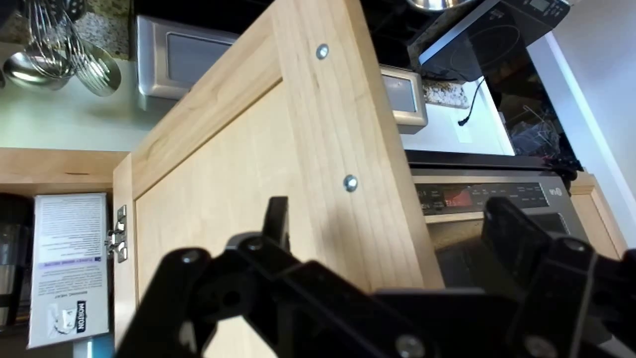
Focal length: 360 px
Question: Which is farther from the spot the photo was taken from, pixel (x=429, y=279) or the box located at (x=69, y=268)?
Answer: The box located at (x=69, y=268), by depth.

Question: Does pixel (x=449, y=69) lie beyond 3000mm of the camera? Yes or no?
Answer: No.

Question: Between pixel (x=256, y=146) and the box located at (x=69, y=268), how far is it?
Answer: Estimated: 304mm.

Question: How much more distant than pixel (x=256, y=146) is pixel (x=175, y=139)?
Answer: It's 77mm deeper.

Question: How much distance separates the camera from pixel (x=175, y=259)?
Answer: About 105mm.

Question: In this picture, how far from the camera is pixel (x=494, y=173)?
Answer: Estimated at 705mm.

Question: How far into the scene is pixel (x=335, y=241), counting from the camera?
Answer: 179mm, roughly.

